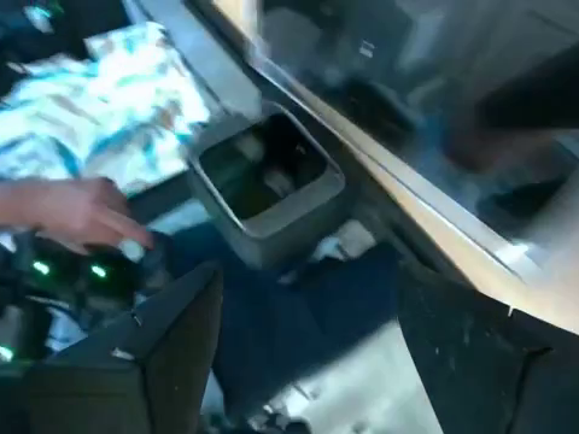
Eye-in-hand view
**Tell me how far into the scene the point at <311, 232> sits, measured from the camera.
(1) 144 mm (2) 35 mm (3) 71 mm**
(1) 144 mm

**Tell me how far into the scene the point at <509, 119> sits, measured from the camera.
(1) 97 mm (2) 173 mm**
(1) 97 mm

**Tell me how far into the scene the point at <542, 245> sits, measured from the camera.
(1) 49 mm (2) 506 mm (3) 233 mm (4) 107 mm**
(4) 107 mm

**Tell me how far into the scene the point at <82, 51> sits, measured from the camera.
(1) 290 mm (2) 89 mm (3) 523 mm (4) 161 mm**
(3) 523 mm

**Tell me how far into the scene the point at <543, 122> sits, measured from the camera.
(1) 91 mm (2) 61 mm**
(1) 91 mm

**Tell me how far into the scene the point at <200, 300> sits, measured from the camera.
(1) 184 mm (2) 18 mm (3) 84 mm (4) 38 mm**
(3) 84 mm

